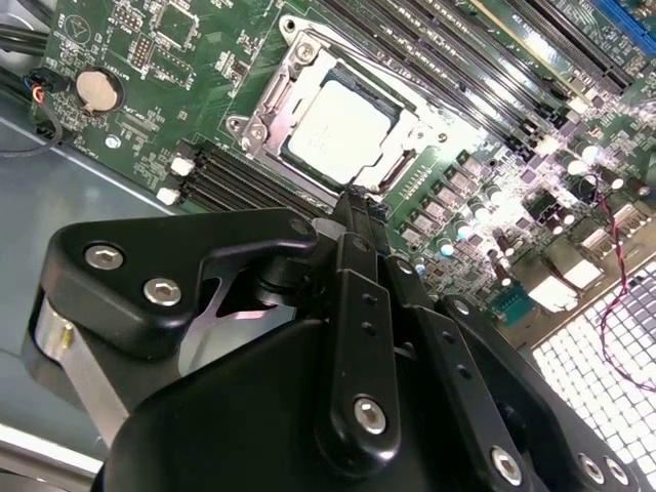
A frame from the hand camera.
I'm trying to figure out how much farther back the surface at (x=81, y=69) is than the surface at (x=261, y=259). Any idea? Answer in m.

About 0.099 m.

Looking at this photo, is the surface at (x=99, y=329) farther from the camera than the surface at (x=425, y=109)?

No.

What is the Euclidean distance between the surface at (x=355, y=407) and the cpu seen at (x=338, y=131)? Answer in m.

About 0.165 m.

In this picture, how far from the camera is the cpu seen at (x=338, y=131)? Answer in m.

About 0.205 m.

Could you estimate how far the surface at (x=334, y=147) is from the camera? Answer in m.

About 0.210 m.

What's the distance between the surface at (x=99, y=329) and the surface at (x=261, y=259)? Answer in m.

About 0.043 m.

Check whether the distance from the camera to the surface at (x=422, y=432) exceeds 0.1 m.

No.

